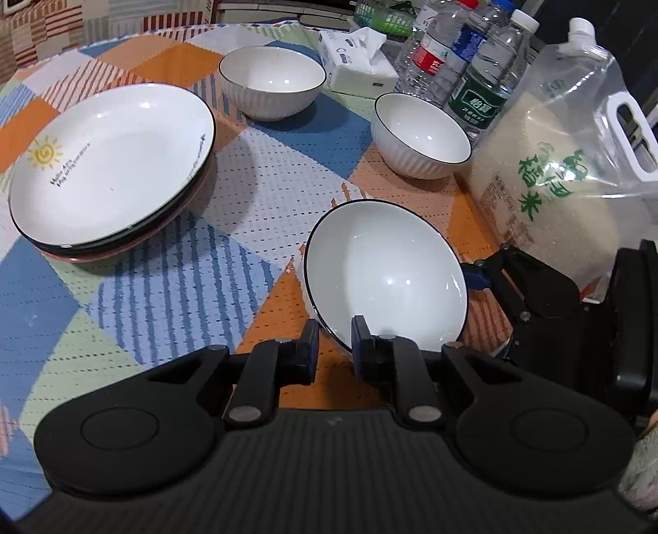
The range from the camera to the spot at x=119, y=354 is 17.5 centimetres.
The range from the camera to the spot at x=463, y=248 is 31.3 centimetres.
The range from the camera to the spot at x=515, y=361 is 15.7 centimetres.
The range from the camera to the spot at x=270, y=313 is 22.5 centimetres.
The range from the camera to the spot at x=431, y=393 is 6.8 centimetres.
